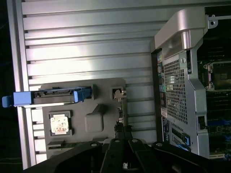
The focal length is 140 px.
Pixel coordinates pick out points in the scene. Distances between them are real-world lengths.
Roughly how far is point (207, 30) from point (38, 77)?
14.86 inches

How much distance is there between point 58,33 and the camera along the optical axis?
1.194 ft

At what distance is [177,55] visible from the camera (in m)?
0.248

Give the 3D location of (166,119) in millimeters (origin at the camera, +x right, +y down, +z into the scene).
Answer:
(118, 70, 322)

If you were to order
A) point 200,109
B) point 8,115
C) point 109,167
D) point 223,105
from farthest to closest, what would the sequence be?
1. point 8,115
2. point 223,105
3. point 200,109
4. point 109,167

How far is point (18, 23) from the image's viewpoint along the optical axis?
364 mm

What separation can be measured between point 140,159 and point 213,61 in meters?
0.373

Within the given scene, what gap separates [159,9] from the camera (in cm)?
36.2

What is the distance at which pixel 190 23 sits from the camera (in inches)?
7.95

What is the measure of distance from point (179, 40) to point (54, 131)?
33.5 cm

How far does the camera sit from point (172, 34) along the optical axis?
22.8cm

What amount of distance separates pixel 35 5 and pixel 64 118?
30.0 cm

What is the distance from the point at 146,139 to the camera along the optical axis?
372 millimetres

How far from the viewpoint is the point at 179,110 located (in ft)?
0.837

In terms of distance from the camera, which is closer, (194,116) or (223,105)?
(194,116)

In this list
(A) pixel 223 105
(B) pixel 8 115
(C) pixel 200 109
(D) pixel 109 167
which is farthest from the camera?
(B) pixel 8 115

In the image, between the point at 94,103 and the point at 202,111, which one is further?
the point at 94,103

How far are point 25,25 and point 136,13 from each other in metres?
0.289

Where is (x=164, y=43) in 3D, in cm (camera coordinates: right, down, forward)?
(9.6, -8.6, 27.3)

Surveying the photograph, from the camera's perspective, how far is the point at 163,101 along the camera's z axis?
0.334 meters

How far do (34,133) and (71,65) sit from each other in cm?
20.4

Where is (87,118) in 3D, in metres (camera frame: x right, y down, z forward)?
(-0.044, 0.048, 0.226)
